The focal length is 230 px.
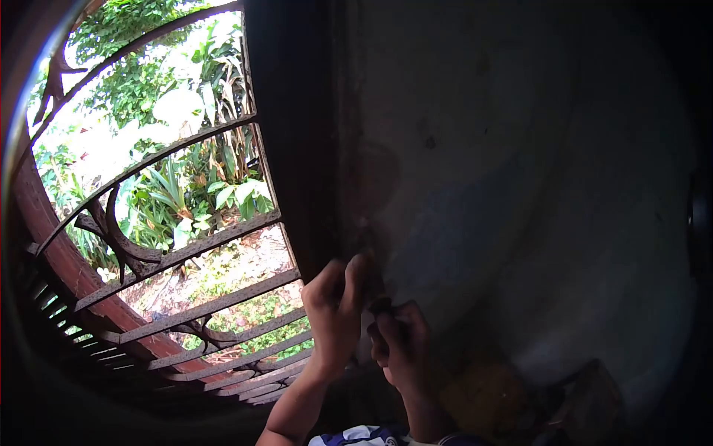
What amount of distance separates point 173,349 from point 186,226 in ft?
6.289

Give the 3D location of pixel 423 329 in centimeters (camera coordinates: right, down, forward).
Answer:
(8.6, 13.4, 26.2)

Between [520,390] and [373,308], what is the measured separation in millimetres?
2125

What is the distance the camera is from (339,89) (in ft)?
0.572

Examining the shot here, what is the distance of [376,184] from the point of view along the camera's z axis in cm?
22.6

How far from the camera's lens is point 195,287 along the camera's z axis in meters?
1.811

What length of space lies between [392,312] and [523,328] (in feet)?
5.262

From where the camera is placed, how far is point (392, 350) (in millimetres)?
247

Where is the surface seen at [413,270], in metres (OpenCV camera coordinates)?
(0.104, 0.084, 0.401)

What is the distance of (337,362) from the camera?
0.757 feet

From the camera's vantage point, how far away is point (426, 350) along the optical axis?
0.838 ft

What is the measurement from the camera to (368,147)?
0.196 metres

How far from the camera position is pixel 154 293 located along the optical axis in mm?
1641

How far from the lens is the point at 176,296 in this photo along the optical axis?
67.30 inches

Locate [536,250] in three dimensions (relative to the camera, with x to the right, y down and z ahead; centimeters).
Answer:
(107.7, 15.6, 104.6)

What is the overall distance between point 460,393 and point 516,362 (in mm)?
575

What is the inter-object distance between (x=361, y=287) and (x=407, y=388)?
0.182 metres
